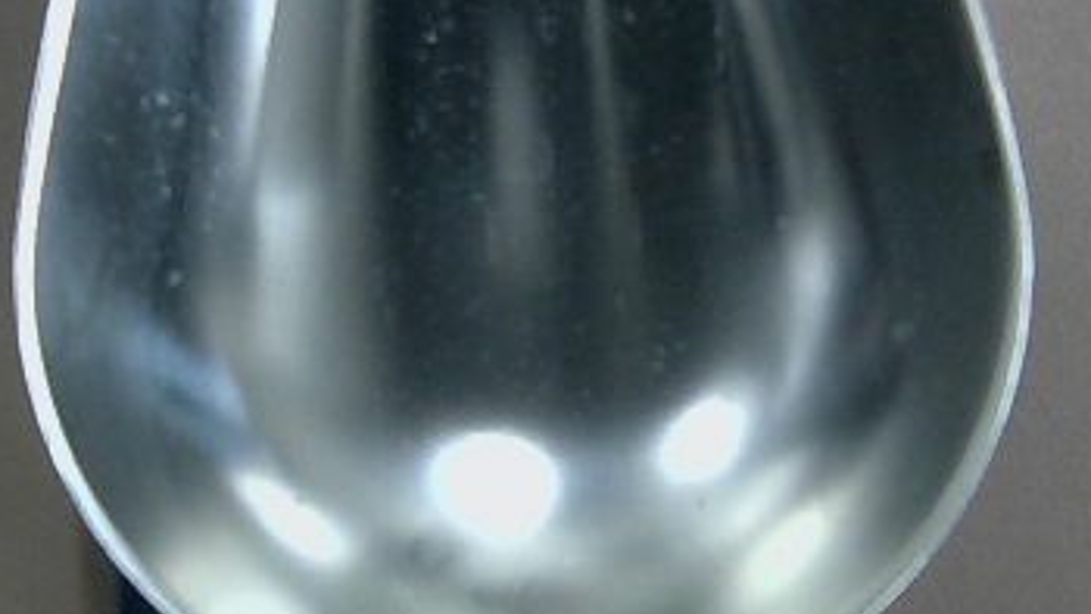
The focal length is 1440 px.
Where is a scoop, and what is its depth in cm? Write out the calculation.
Position in the image: (522, 254)
Edge pixels: (29, 386), (1011, 386)
Size in the image = 1011 - 29 = 982 px
Actual size: about 10.5 cm
Distance = focal length * actual size / size in the image = 1440 * 10.5 / 982 = 15.4 cm
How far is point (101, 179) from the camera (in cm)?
15.7
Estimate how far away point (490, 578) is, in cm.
15.6
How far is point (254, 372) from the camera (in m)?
0.159
